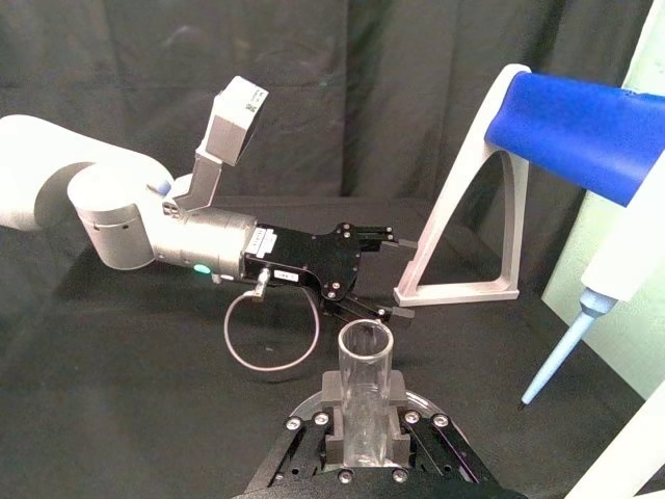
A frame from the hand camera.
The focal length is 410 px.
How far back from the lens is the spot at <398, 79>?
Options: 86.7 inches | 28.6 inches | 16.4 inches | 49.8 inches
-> 28.6 inches
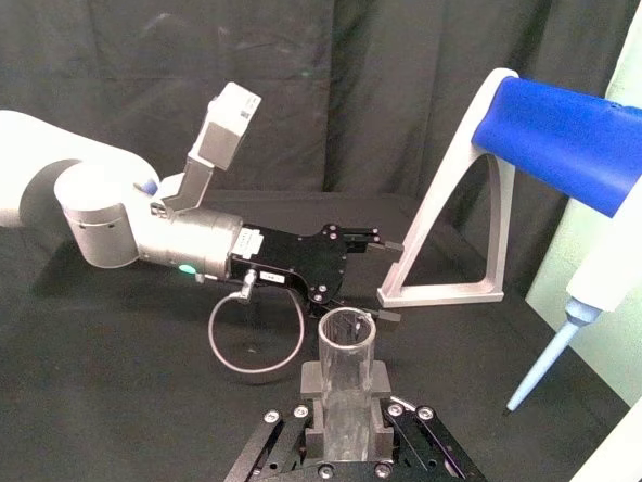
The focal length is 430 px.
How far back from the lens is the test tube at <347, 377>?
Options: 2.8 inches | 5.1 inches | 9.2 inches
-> 5.1 inches
